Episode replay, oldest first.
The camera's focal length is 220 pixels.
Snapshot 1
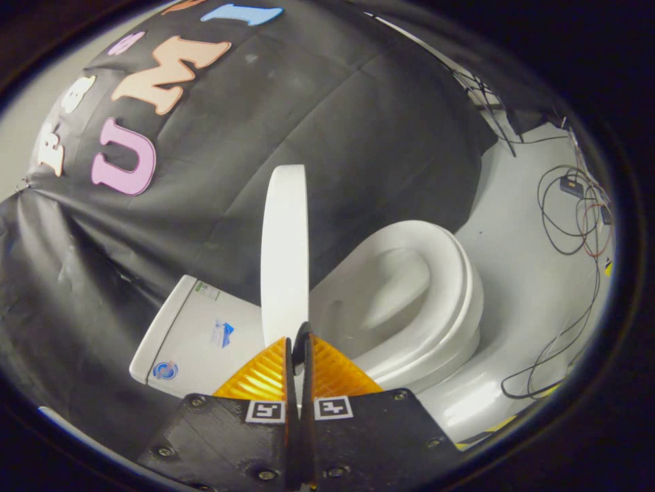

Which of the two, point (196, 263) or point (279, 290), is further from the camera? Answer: Point (196, 263)
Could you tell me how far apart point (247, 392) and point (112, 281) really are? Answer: 88.1 centimetres
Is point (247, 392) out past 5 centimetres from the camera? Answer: Yep
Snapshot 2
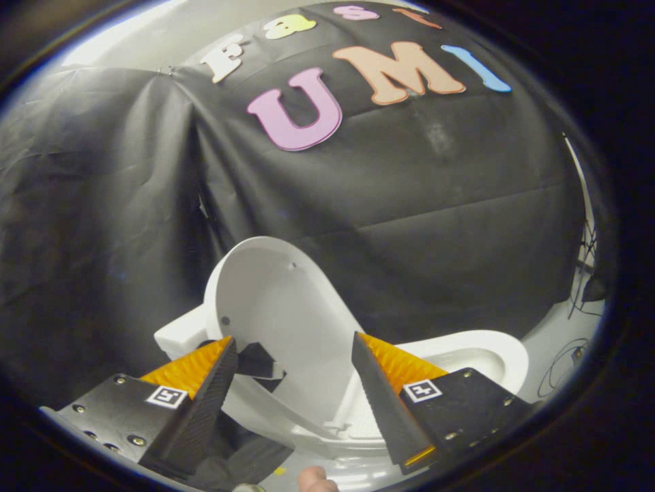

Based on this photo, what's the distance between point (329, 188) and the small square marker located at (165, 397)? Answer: 70.0 centimetres
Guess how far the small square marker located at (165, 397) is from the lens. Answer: 5.3 centimetres
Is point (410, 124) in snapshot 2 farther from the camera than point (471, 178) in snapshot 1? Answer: Nope
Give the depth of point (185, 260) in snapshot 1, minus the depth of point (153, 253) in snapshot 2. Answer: 15.0 centimetres
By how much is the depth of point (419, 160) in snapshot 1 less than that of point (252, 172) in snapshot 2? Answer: 11.3 centimetres
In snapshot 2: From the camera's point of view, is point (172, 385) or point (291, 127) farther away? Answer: Point (291, 127)
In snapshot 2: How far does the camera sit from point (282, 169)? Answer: 72.3 centimetres
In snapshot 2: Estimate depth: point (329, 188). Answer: 68.9 centimetres
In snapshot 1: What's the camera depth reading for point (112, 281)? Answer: 53.0 centimetres
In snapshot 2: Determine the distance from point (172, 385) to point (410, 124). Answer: 75.7 centimetres
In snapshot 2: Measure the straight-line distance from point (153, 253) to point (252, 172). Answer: 48.6 centimetres
